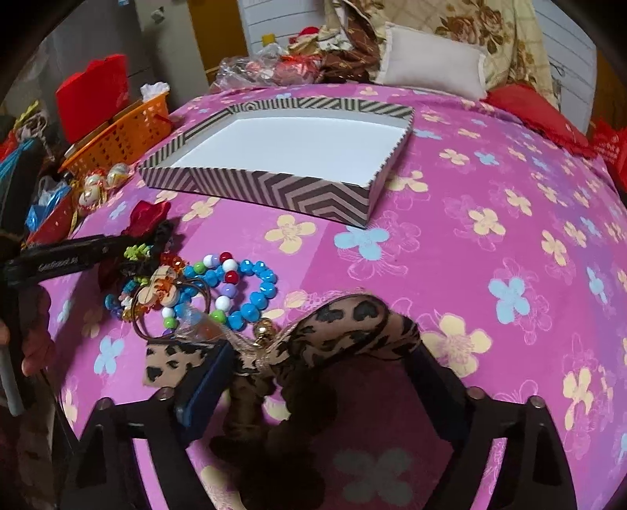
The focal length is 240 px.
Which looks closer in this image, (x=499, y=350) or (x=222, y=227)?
(x=499, y=350)

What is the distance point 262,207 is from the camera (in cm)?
20.0

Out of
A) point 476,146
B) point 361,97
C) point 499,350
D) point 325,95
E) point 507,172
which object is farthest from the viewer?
point 325,95

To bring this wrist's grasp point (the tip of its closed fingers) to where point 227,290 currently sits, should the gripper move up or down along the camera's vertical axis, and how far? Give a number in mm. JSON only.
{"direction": "up", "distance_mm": 29}

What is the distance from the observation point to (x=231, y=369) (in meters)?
0.10

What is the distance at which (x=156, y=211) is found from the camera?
0.597 feet

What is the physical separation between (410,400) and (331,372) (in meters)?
0.04

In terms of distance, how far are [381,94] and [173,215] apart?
0.48m

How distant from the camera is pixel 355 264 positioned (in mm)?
153

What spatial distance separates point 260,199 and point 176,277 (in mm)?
94

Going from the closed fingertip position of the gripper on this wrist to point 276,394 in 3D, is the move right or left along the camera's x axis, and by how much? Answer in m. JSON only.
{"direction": "left", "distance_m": 0.021}

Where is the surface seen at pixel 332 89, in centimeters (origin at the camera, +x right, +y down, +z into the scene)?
(4.4, -47.9, 47.3)

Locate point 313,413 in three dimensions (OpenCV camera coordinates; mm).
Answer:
(-1, 58, 93)

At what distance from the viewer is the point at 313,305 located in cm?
14.1

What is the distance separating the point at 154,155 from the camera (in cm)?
26.4

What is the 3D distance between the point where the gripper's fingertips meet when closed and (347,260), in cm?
5.9

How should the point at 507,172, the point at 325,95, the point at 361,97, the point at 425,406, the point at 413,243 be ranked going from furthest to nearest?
the point at 325,95 > the point at 361,97 > the point at 507,172 > the point at 413,243 > the point at 425,406

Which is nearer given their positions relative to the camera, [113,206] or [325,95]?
[113,206]

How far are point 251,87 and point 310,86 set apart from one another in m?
0.25

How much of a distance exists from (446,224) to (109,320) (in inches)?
11.51

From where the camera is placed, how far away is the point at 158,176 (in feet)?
0.77

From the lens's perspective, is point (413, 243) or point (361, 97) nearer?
point (413, 243)

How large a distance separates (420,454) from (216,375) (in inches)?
3.97

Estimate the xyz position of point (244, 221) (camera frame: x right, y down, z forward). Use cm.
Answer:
(-5.9, -4.8, 19.2)

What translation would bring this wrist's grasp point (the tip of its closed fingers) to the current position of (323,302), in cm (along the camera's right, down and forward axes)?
(0.4, -2.3, 1.2)

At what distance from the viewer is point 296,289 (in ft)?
0.48

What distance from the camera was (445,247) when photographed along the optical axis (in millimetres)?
153
